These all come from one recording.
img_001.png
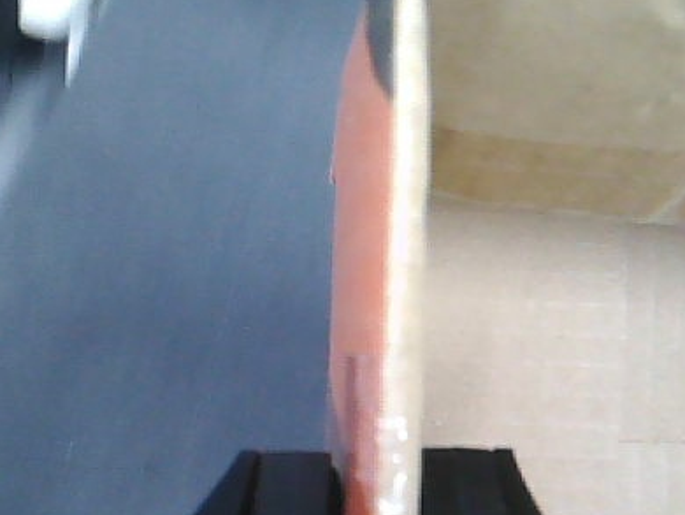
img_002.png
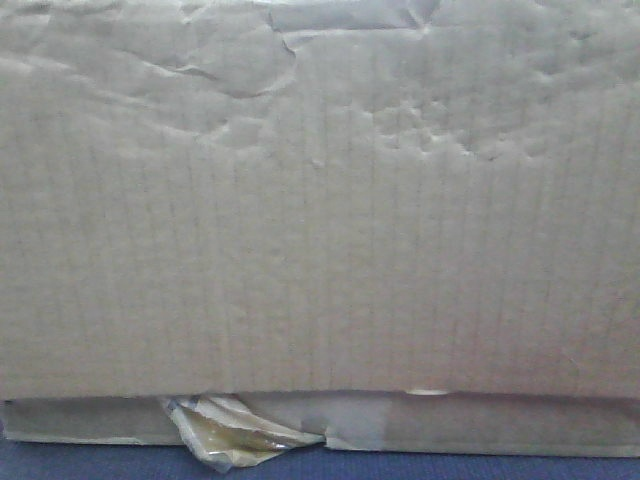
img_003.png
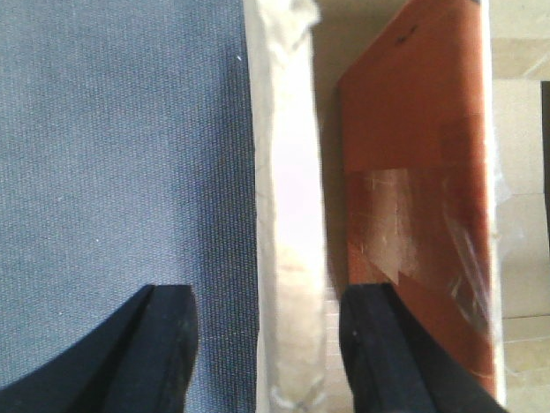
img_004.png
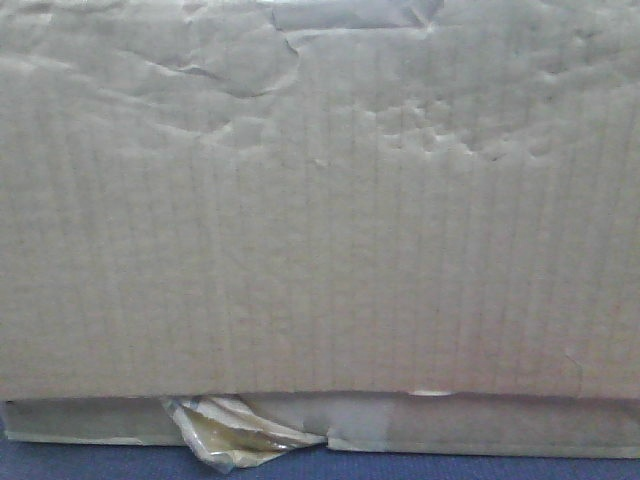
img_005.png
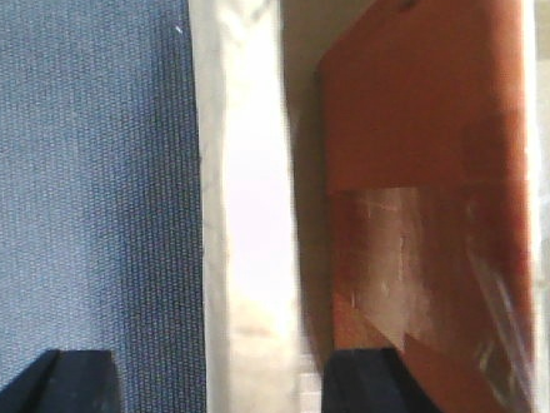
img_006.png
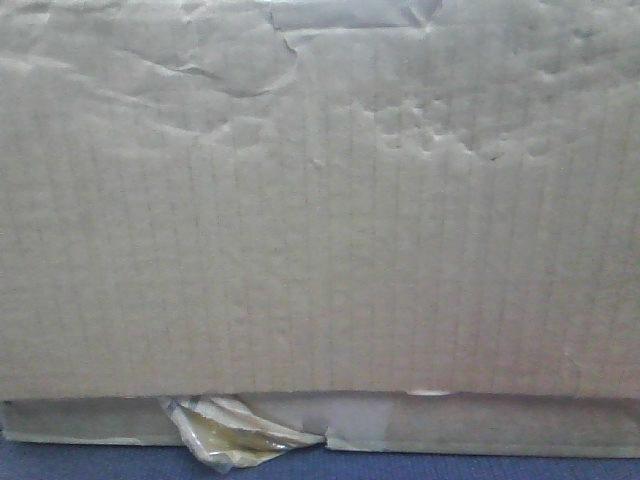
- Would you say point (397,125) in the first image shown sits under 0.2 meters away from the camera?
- yes
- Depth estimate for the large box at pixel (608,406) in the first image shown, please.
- 0.239 meters
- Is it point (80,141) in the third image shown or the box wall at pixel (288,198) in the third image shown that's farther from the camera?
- point (80,141) in the third image shown
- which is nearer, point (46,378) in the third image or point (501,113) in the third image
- point (46,378) in the third image
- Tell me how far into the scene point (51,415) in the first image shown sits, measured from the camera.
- 0.479 meters
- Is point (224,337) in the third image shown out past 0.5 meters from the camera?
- no
